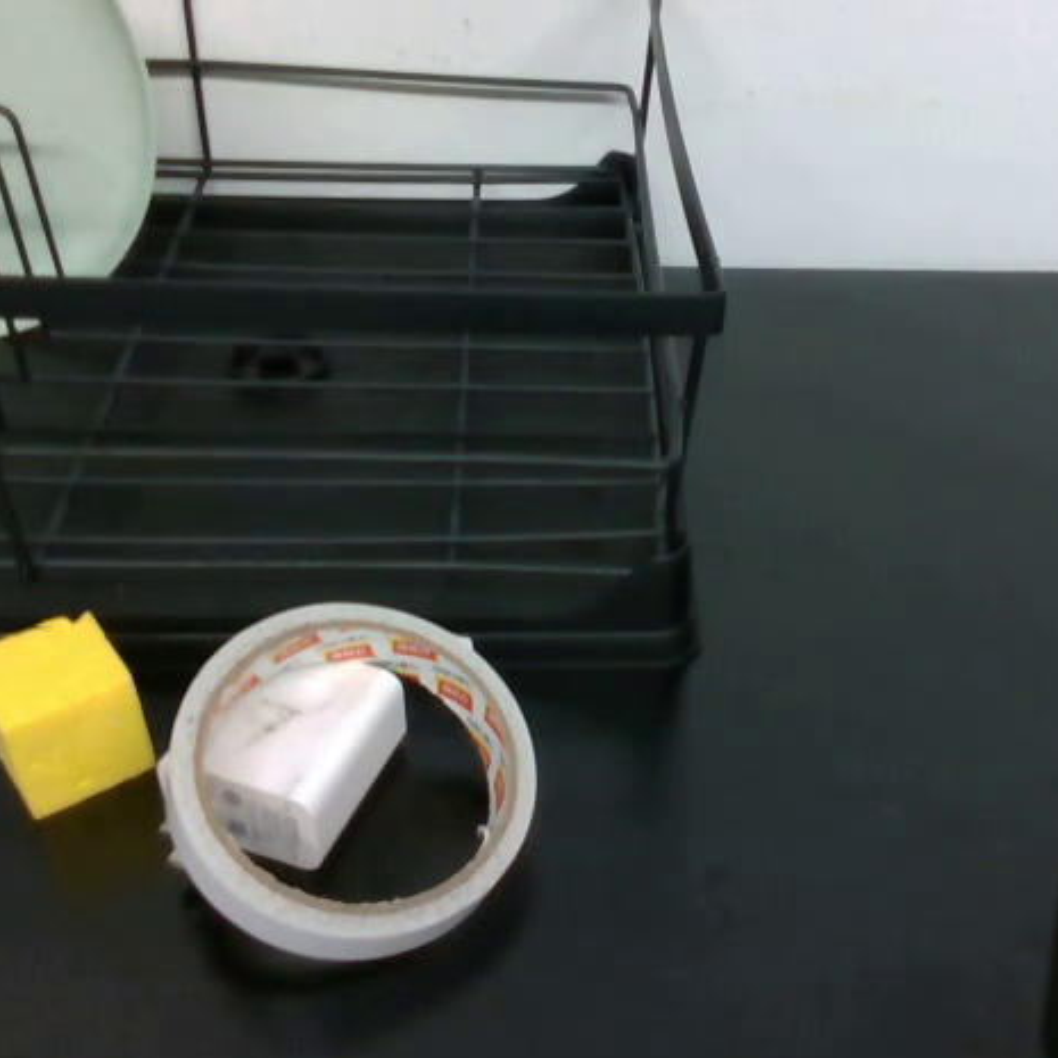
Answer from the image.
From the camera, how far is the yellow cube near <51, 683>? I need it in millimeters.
388 mm
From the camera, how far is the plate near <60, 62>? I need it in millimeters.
535 mm
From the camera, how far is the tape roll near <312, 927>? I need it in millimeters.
349 mm
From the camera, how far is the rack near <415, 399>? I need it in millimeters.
551 mm
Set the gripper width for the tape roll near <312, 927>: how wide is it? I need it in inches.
3.9 in
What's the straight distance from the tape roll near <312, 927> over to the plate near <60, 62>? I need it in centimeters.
36.8 cm
